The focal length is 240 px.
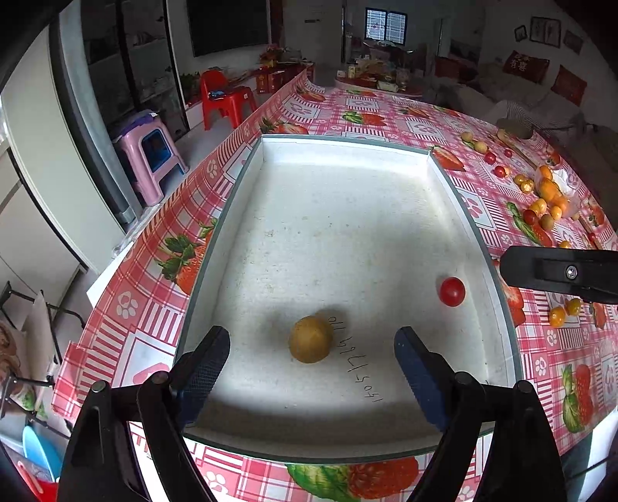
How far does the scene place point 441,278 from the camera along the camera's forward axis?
0.575 ft

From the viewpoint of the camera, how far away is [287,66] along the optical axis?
2.504 metres

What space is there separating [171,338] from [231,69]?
2985 millimetres

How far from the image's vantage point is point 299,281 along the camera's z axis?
0.172m

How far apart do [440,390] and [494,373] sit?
0.377ft

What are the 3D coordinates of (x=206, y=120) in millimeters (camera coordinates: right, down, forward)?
(-900, -1235, 1640)

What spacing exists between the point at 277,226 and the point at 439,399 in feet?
0.586

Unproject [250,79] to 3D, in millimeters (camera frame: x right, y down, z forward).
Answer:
(-721, -2200, 2145)

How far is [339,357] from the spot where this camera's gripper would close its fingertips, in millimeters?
31

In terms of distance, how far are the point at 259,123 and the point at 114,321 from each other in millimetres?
303

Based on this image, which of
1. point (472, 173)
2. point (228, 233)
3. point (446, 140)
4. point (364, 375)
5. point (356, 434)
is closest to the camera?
point (356, 434)

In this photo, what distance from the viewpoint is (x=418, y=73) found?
3257mm

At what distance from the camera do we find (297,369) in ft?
0.445

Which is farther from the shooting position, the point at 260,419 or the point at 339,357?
the point at 339,357

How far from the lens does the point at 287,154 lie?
10.44 inches

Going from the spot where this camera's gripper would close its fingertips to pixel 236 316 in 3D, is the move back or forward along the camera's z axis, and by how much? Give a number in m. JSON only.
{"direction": "forward", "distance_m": 0.026}

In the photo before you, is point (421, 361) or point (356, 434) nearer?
point (421, 361)

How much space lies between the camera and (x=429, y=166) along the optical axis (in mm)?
250

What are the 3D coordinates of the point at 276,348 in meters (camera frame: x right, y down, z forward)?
(-0.022, 0.053, 0.143)

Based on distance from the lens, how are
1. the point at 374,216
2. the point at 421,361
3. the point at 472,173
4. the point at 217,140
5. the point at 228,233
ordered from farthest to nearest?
the point at 217,140 > the point at 472,173 > the point at 374,216 > the point at 228,233 > the point at 421,361

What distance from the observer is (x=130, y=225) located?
1.006 m

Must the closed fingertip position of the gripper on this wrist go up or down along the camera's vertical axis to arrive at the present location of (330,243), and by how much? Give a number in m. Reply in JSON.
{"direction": "up", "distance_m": 0.052}

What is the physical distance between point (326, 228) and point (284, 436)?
0.533 ft

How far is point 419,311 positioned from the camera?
15.9 cm

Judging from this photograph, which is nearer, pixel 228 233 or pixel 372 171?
pixel 228 233

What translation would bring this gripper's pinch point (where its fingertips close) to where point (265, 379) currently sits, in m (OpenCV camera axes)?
(-0.028, 0.035, 0.001)

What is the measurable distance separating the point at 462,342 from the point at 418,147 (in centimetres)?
31.6
